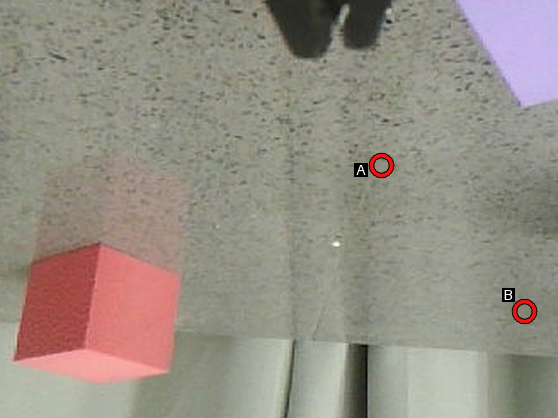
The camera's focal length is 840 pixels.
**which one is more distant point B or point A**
point B

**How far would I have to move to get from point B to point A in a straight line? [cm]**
23.1

